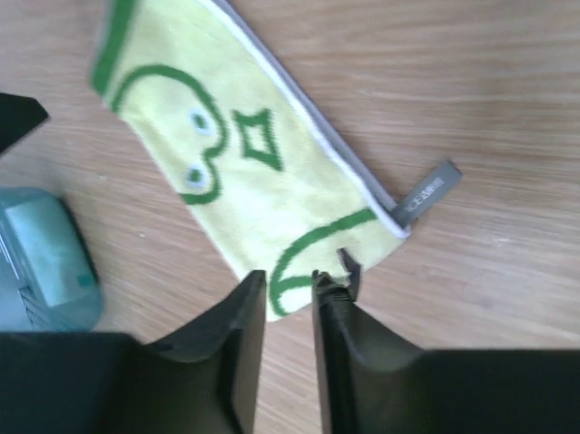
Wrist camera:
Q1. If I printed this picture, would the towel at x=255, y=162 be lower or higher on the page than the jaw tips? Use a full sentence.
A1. In the picture, the towel at x=255, y=162 appears higher than the jaw tips.

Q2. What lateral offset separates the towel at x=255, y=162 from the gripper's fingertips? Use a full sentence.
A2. The left/right gap between the gripper fingers and the towel measures 2.3 cm to the left.

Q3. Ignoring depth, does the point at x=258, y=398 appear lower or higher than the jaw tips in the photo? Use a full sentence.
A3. In the photo, the point at x=258, y=398 appears lower than the jaw tips.

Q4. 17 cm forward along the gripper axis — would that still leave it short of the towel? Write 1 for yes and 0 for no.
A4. 0

